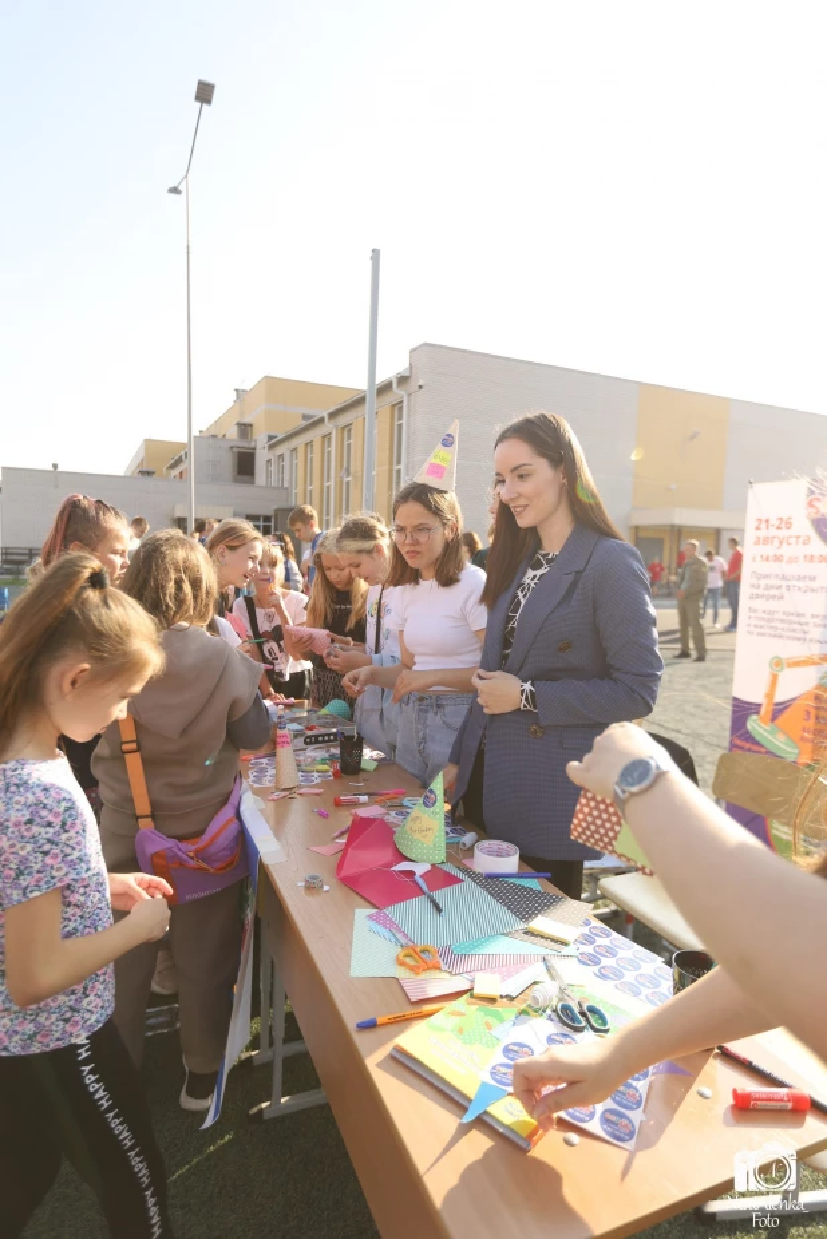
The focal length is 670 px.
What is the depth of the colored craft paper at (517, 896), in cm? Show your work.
Edge pixels: (464, 869), (585, 920)
Physical size ≈ 31.7 cm
Size in the image = sqrt((585 - 464)^2 + (920 - 869)^2) = 131 px
Distance from the camera = focal length * physical size / size in the image = 670 * 31.7 / 131 = 162.1 cm
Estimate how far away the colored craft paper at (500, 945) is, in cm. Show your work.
Edge pixels: (453, 944), (549, 944)
Physical size ≈ 20.2 cm
Size in the image = 549 - 453 = 96 px
Distance from the camera = focal length * physical size / size in the image = 670 * 20.2 / 96 = 141.0 cm
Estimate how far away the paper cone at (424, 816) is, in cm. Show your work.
Edge pixels: (440, 771), (443, 863)
Physical size ≈ 24.4 cm
Size in the image = sqrt((443 - 440)^2 + (863 - 771)^2) = 92 px
Distance from the camera = focal length * physical size / size in the image = 670 * 24.4 / 92 = 177.7 cm
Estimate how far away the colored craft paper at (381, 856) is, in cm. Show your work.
Edge pixels: (353, 817), (443, 888)
Physical size ≈ 29.8 cm
Size in the image = sqrt((443 - 353)^2 + (888 - 817)^2) = 115 px
Distance from the camera = focal length * physical size / size in the image = 670 * 29.8 / 115 = 173.6 cm
